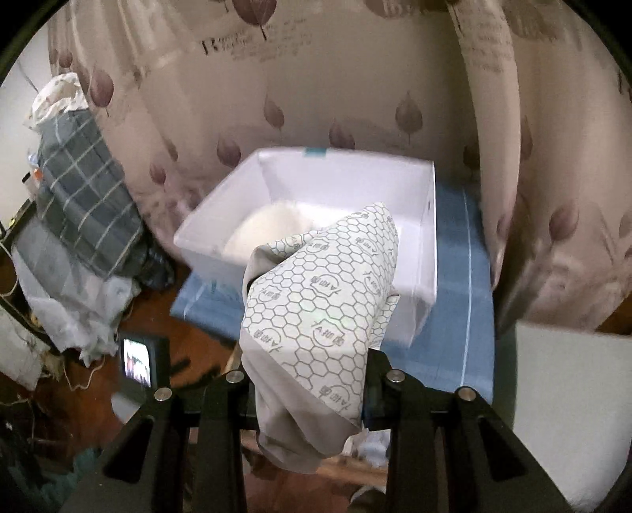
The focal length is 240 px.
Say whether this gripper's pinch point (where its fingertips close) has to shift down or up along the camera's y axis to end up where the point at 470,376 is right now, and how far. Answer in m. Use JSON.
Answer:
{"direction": "down", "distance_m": 0.087}

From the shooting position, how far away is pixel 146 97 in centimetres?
38.9

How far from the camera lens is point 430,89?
29.4 centimetres

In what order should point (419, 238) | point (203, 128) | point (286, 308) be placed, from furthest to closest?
1. point (203, 128)
2. point (419, 238)
3. point (286, 308)

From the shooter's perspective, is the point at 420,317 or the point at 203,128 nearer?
the point at 420,317

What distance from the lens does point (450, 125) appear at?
340mm

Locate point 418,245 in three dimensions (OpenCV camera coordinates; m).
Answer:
(0.158, -0.035, 0.349)

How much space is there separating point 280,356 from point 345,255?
5.0 centimetres

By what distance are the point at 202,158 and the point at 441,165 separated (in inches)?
22.15

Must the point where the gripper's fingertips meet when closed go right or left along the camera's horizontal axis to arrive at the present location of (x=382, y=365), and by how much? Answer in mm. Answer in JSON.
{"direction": "right", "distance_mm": 25}

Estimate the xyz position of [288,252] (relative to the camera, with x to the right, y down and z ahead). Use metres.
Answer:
(-0.013, -0.007, 0.115)

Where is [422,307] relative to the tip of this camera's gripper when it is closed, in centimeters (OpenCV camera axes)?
(9.2, -0.3, 6.7)

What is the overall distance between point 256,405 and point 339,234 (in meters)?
0.080

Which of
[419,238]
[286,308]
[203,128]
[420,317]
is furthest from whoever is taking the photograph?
[203,128]

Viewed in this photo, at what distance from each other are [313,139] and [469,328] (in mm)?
480

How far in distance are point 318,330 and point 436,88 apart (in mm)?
434

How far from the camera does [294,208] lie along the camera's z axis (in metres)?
0.361

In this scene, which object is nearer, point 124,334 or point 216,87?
point 124,334

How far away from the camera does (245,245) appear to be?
297 millimetres

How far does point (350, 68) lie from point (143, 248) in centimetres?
93.8

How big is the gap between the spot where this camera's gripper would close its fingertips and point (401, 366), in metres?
0.161

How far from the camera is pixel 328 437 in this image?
6.9 centimetres

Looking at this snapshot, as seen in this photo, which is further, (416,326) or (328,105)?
(328,105)

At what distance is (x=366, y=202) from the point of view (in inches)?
15.46

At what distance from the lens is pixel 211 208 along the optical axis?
317 mm

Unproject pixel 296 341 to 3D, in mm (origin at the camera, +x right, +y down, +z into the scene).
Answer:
(-6, 24, 77)

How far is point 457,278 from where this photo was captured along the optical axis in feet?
0.992
